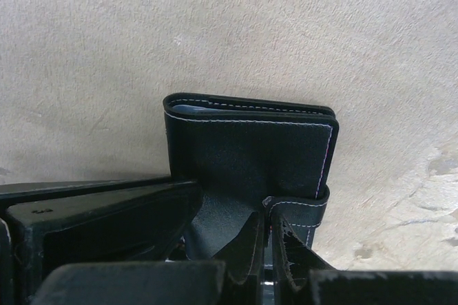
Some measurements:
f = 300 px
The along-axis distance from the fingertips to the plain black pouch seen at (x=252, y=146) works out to 19 mm.
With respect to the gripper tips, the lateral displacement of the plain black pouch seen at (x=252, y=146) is 8 mm left.
